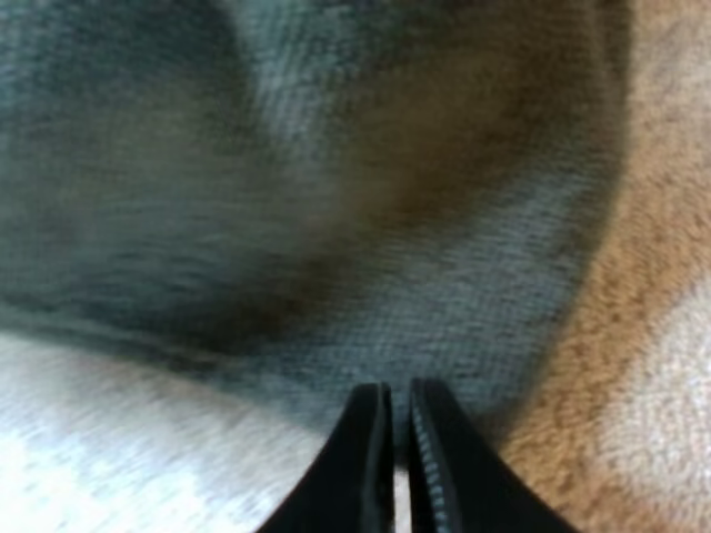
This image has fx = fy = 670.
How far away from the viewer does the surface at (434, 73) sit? 13.0 cm
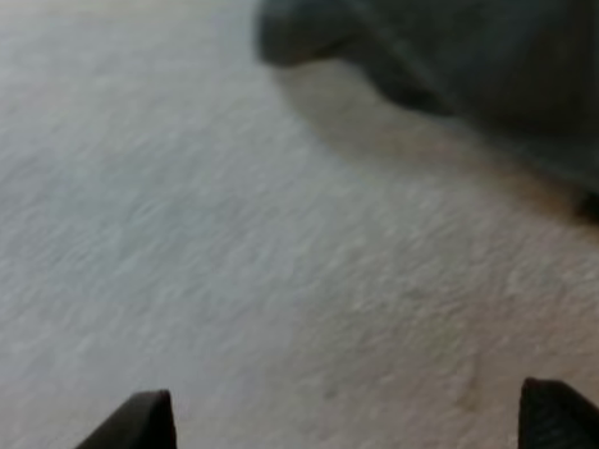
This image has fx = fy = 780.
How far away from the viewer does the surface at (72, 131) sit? 40.8 cm
